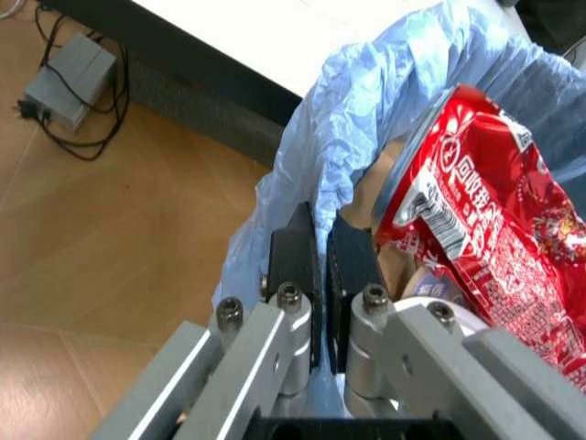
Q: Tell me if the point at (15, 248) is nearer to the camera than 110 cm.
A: Yep
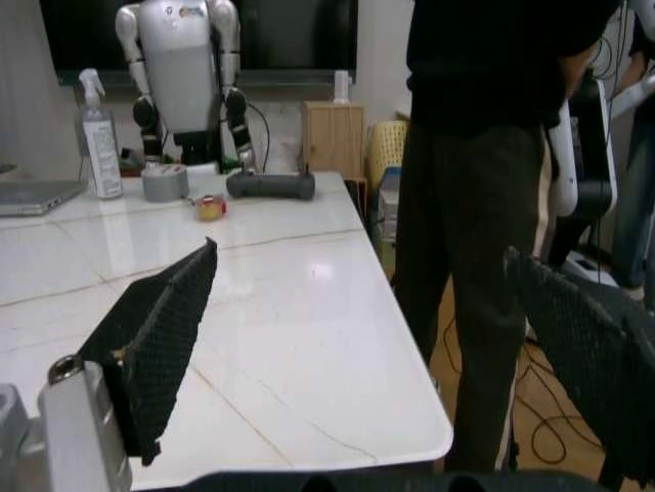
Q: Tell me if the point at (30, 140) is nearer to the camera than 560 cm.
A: Yep
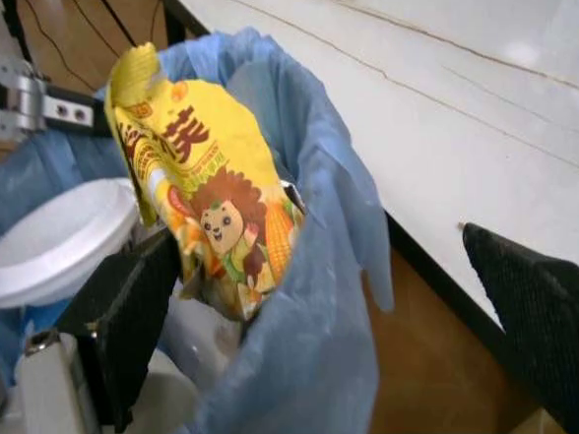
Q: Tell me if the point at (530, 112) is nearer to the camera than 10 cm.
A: Nope
